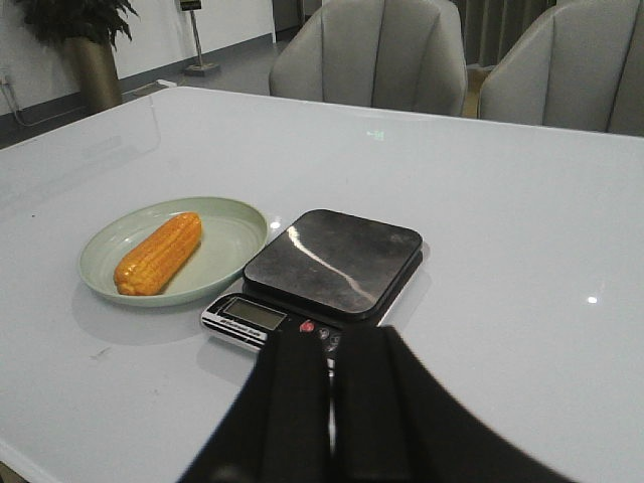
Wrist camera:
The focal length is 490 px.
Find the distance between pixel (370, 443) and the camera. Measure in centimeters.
The distance between the lens and pixel (370, 443) is 7.6 centimeters.
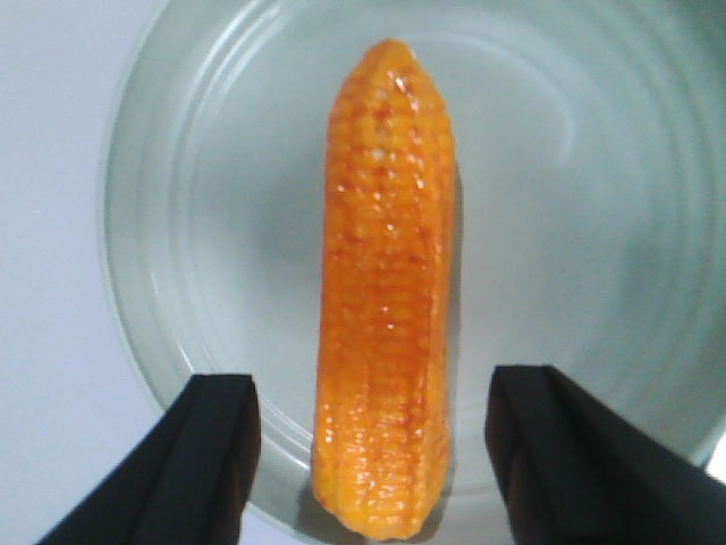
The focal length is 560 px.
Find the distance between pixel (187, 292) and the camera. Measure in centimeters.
The distance between the lens and pixel (187, 292) is 19.9 centimeters.
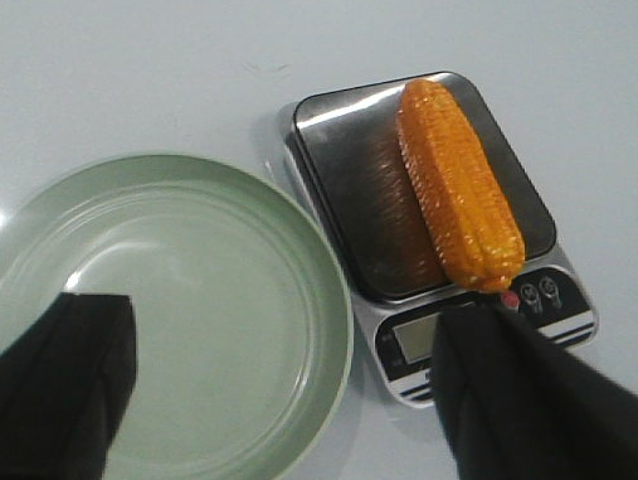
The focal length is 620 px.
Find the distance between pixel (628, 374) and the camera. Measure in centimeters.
The distance between the lens and pixel (628, 374) is 40.1 centimeters.
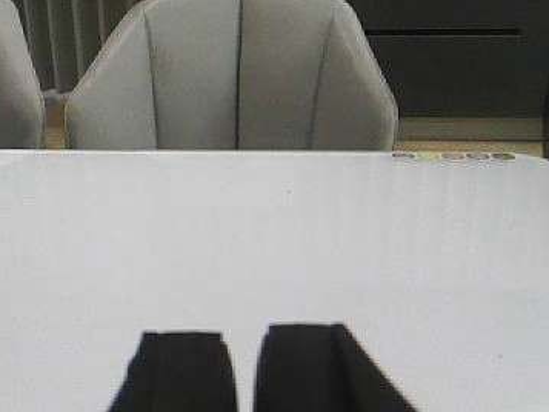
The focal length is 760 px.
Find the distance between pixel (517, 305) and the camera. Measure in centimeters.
The distance between the lens and pixel (517, 305) is 56.3 centimeters.
